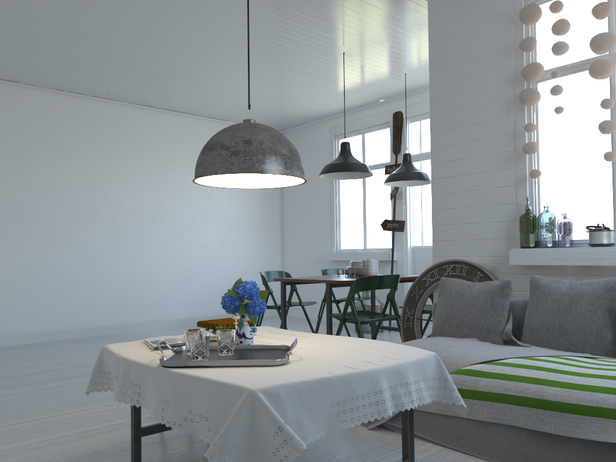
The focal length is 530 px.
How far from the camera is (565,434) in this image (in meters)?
2.72

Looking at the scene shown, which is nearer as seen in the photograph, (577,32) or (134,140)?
(577,32)

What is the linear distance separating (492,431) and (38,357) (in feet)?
18.0

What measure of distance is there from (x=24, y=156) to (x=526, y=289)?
6808 millimetres

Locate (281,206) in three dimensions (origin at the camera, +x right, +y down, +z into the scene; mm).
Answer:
(-521, -689, 10613)

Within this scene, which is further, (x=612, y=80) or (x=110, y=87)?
(x=110, y=87)

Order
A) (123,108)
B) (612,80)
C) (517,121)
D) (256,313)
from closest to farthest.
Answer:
1. (256,313)
2. (612,80)
3. (517,121)
4. (123,108)

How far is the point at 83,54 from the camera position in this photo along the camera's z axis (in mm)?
6494

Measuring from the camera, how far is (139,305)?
862 cm

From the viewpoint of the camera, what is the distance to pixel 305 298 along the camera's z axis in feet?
33.0

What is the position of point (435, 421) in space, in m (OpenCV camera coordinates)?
(0.80, 1.13, 3.33)

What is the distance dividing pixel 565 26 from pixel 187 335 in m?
3.62

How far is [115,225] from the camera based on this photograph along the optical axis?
839cm

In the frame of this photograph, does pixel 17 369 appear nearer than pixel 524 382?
No

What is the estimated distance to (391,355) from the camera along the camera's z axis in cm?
256

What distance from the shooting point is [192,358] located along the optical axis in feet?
7.88

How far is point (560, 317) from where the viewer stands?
362 cm

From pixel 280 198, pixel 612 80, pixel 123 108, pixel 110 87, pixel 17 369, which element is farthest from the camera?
pixel 280 198

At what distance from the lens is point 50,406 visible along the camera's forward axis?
4307 mm

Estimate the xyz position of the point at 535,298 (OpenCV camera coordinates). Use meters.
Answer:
(1.63, 0.41, 3.83)

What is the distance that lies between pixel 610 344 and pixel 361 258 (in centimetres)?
549

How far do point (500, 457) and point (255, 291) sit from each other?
5.49 ft

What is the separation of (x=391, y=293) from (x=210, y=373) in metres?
3.54
